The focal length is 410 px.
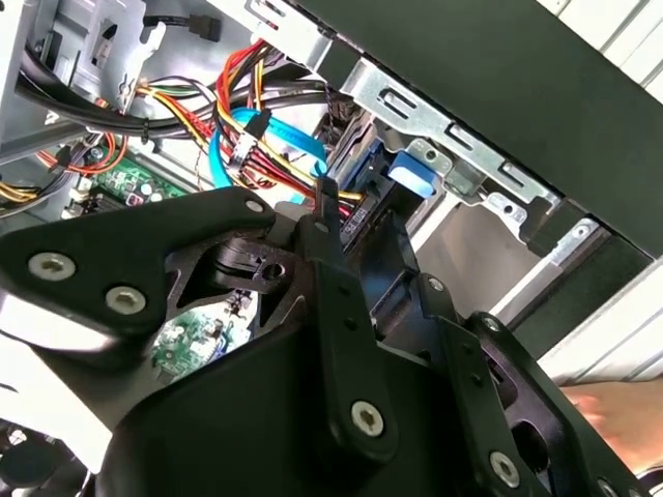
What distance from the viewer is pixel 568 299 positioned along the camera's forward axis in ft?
0.483

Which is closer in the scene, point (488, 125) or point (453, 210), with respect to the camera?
point (488, 125)

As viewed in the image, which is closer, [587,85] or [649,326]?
[587,85]

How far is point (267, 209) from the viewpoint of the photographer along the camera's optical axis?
11.2 centimetres

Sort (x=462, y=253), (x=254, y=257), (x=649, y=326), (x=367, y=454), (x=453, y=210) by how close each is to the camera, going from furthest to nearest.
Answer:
1. (x=649, y=326)
2. (x=453, y=210)
3. (x=462, y=253)
4. (x=254, y=257)
5. (x=367, y=454)

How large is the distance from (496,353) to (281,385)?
66mm

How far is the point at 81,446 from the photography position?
6.4cm

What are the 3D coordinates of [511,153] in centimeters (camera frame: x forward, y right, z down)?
(12.7, 5.6, -2.9)

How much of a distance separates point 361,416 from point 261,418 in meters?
0.016

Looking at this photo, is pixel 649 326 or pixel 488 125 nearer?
pixel 488 125

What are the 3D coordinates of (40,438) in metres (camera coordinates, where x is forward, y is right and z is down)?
(0.326, -0.233, 0.155)

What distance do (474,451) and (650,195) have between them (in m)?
0.111

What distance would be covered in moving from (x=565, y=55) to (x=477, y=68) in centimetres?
2.4

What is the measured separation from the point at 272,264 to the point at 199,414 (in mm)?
55

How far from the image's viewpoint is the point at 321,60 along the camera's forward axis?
0.123 m

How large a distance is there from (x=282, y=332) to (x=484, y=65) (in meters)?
0.093

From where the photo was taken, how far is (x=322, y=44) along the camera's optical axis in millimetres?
120

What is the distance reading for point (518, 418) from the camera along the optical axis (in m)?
0.103

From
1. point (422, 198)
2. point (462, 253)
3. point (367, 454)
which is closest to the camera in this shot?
point (367, 454)

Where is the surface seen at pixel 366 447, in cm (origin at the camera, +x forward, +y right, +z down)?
(6.1, 0.5, 3.0)

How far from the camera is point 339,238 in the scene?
0.383 ft

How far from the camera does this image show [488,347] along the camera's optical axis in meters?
0.113

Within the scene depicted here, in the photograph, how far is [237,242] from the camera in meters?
0.105
